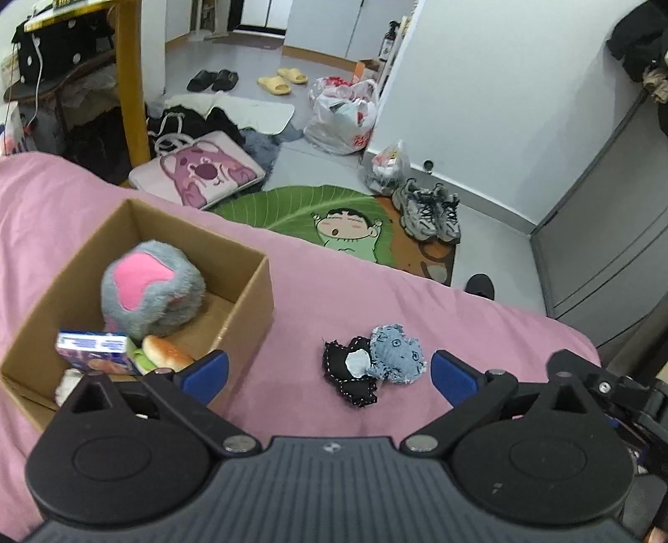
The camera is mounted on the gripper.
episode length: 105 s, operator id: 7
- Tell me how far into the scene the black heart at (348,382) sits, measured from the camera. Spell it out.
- Twenty-seven centimetres
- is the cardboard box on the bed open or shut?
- open
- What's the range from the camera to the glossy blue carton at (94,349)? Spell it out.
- Nineteen centimetres
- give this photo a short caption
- gripper above a pink bed
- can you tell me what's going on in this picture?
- a black gripper is held over a pink-covered bed with a cardboard box of small items and two frayed fabric pieces on it, in a room with shoes, bags and a cartoon mat on the floor.
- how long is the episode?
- 105 s
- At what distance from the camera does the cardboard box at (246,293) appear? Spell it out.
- Twenty centimetres
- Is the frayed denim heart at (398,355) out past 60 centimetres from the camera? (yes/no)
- No
